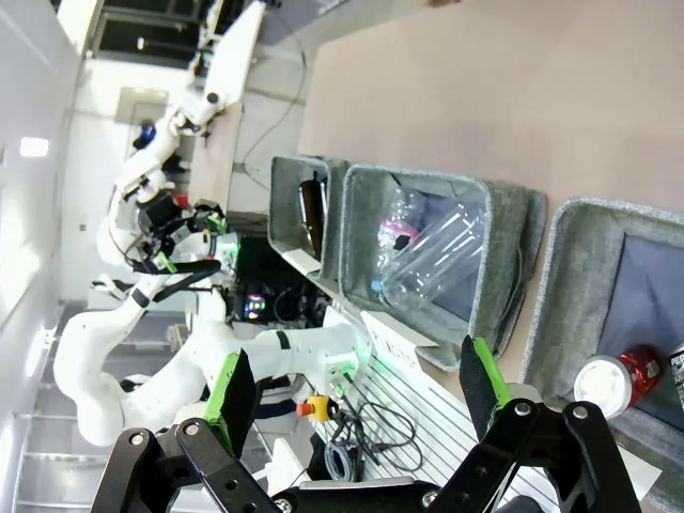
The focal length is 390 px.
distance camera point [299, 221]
947 mm
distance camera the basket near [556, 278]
323 mm
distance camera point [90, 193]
4457 mm
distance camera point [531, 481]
535 mm
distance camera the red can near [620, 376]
223 mm
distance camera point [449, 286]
547 mm
